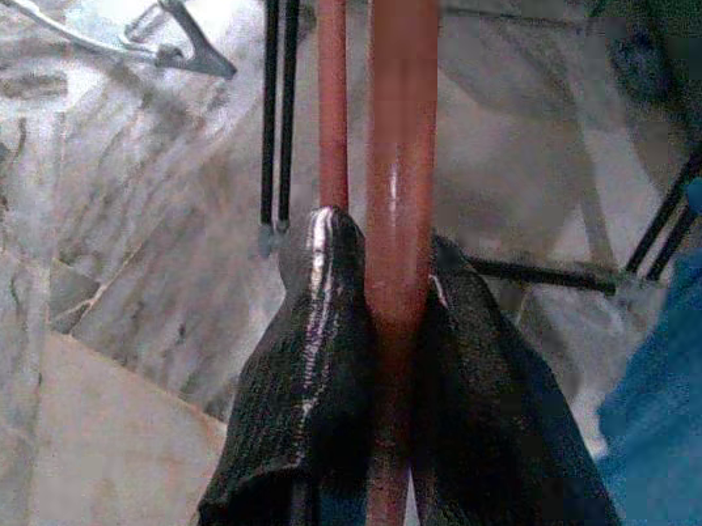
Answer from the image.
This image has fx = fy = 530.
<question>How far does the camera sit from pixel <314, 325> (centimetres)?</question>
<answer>Estimated at 6.3 centimetres.</answer>
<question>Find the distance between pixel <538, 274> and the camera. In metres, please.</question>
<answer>Somewhere near 0.795 metres.</answer>
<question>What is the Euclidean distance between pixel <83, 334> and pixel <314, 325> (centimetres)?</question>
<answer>About 78.8 centimetres apart.</answer>
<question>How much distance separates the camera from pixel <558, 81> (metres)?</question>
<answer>Somewhere near 1.030 metres.</answer>
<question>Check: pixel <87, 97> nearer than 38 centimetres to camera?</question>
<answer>no</answer>
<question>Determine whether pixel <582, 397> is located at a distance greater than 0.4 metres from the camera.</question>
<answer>yes</answer>
